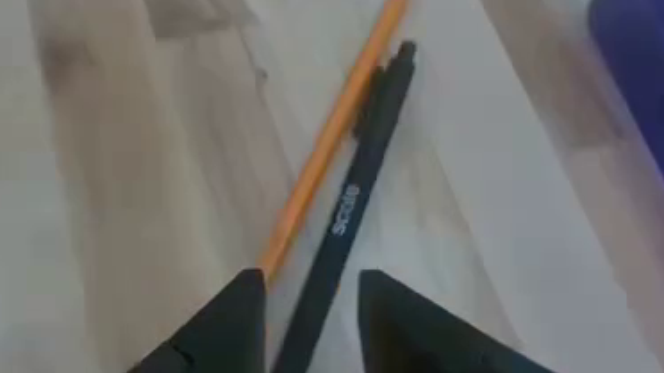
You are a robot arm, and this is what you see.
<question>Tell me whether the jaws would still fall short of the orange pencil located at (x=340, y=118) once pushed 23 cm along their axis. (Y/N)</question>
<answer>N</answer>
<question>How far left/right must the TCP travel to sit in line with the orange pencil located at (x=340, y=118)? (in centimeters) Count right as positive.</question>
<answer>2</answer>
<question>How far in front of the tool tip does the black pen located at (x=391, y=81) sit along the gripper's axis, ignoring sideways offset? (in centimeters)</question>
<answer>12</answer>
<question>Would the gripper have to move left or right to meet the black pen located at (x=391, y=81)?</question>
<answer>right</answer>
